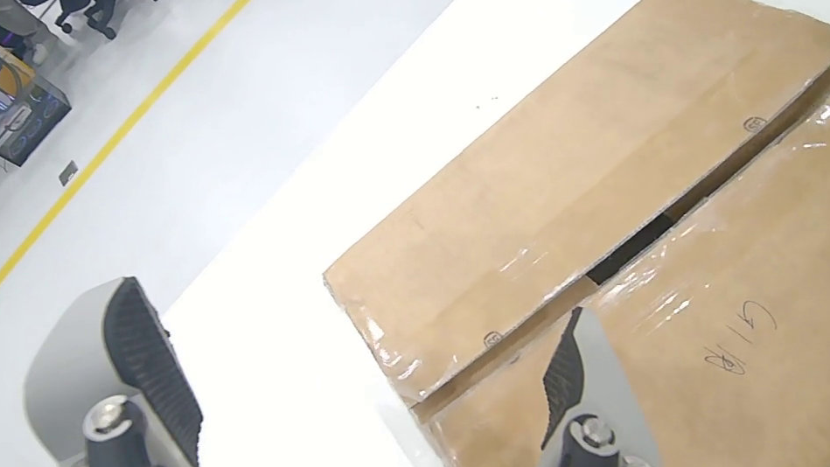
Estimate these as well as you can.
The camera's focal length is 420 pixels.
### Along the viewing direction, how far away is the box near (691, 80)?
22.3 cm

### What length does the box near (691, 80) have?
30.8 cm

